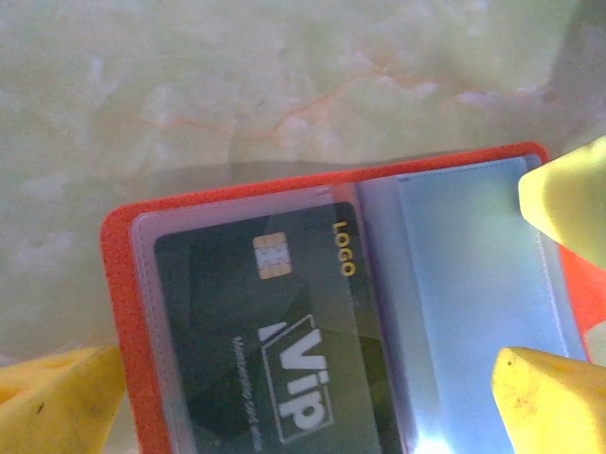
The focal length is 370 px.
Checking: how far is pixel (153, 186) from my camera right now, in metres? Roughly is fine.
0.11 metres
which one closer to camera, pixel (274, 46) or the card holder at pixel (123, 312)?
the card holder at pixel (123, 312)
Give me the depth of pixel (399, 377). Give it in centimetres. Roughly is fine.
11 centimetres
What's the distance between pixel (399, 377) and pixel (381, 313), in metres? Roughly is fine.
0.02 metres
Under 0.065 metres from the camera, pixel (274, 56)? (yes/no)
no
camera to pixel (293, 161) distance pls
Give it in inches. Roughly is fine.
5 inches
